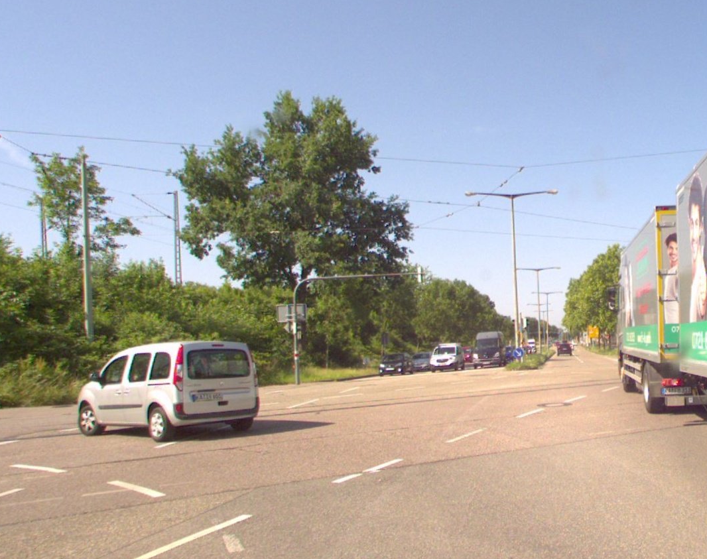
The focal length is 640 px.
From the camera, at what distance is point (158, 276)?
4913 cm

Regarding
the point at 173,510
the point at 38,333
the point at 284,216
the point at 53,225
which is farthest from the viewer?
the point at 284,216

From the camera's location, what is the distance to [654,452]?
7.55 m

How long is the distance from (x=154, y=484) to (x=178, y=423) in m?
3.59

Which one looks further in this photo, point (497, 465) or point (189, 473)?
point (189, 473)

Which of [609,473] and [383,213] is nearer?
[609,473]

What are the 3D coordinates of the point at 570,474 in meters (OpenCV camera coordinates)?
(2.41, 2.18, 6.83)

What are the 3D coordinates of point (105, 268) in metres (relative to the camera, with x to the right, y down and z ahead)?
(-13.62, -0.39, 44.73)

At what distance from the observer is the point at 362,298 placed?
159 ft

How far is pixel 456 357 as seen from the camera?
4291cm

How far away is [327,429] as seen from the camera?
522 inches

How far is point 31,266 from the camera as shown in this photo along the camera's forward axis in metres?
35.8

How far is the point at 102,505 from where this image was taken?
7985 mm

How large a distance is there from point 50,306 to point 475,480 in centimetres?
3164

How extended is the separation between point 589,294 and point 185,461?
66.9 m

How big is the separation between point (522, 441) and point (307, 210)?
43.9 metres

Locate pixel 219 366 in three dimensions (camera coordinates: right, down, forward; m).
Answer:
(-2.54, 1.82, 14.71)

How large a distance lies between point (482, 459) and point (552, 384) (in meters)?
13.0

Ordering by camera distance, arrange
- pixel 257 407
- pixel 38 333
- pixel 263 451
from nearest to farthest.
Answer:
pixel 263 451 → pixel 257 407 → pixel 38 333

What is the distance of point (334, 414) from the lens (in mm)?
16283

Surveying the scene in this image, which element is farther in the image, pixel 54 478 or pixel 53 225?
pixel 53 225

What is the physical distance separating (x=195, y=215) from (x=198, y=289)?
357 inches

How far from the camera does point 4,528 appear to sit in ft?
24.1
